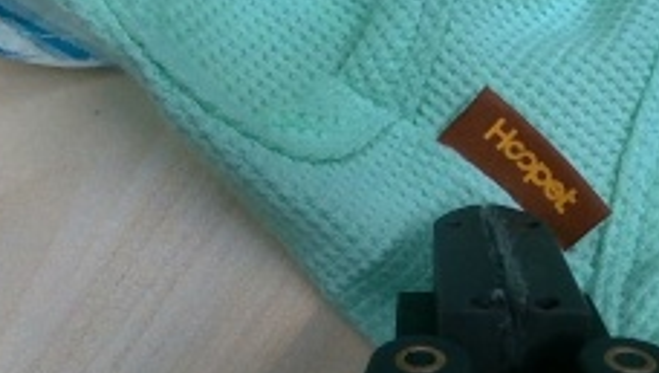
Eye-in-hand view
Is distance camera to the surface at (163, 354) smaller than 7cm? No.
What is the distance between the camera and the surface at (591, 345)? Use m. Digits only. 0.067
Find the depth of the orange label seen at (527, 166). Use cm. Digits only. 10.3
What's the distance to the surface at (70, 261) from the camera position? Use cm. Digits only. 11.5
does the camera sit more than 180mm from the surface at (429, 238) No.
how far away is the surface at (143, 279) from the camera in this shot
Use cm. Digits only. 11.3
